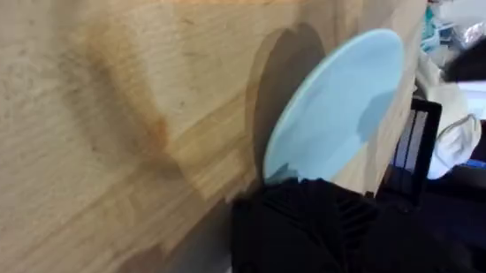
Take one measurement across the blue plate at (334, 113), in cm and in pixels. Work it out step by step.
Actual size: about 10.2 cm
Opposite edges: (279, 181), (397, 34)
Size in pixels = sqrt((397 - 279)^2 + (181 - 34)^2) = 189 px
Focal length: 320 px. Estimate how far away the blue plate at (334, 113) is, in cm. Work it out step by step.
Depth = focal length * actual size / size in pixels = 320 * 10.2 / 189 = 17.3 cm
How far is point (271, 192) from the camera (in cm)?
17.8
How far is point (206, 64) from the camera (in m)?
0.13
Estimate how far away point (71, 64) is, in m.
0.08
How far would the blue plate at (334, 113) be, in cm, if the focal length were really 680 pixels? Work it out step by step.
Depth = focal length * actual size / size in pixels = 680 * 10.2 / 189 = 36.7 cm
